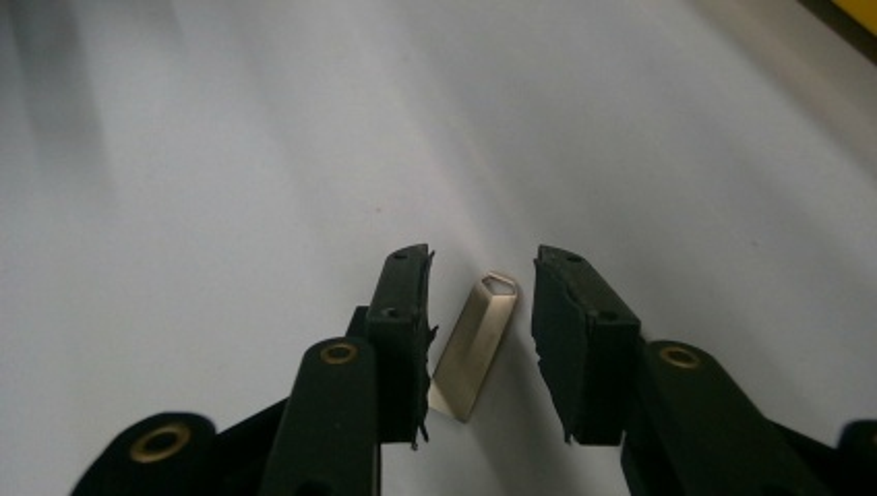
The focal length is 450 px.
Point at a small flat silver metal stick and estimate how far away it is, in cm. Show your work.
Location: (474, 346)
Edge pixels: (444, 412), (503, 275)
Size in the image = √((503 − 444)² + (412 − 275)²) = 149 px
Actual size ≈ 3.8 cm
Depth = focal length × actual size / size in the image = 450 × 3.8 / 149 = 11.5 cm
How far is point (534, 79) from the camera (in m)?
0.150
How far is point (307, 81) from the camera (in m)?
0.158
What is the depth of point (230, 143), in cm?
15.1
